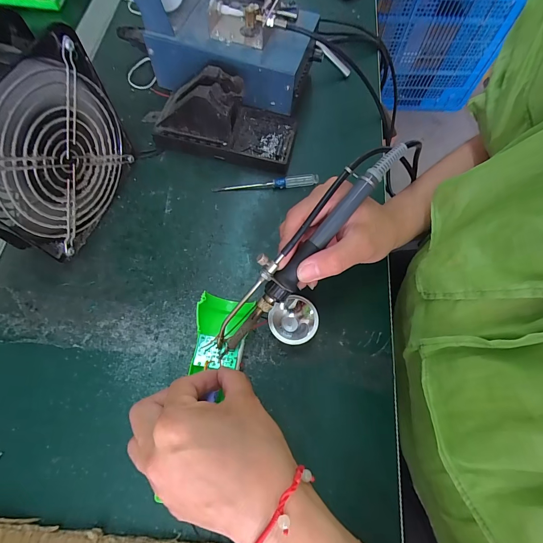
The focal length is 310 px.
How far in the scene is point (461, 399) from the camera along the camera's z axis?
19.4cm

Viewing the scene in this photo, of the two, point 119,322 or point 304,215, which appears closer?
point 304,215

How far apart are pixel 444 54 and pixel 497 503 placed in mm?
1566

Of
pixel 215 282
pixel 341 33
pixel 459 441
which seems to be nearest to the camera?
pixel 459 441

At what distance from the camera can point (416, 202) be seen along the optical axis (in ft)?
0.936

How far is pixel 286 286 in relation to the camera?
23.8cm

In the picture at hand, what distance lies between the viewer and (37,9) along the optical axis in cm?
51.6

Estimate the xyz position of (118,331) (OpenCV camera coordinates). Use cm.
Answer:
(-14.6, 5.8, 29.6)

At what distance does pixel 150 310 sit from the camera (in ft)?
1.001

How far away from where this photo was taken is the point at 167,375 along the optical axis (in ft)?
0.928

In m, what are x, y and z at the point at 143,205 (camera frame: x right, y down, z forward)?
(-0.146, -0.075, 0.351)

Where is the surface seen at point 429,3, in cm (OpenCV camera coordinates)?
(55.7, -94.4, 109.1)

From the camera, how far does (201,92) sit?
324 millimetres

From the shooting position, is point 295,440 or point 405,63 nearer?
point 295,440

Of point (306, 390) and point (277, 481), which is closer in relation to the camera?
point (277, 481)

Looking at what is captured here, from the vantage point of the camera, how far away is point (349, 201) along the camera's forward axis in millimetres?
233

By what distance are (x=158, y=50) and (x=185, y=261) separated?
0.864 ft

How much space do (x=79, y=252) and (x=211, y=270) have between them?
140 mm

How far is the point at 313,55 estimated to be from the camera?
0.396 metres

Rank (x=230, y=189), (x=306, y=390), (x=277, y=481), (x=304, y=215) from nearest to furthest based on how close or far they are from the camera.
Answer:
(x=277, y=481) < (x=304, y=215) < (x=306, y=390) < (x=230, y=189)

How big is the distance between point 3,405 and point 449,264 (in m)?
0.387

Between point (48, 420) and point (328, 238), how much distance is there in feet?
0.927

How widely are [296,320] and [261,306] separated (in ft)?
0.215
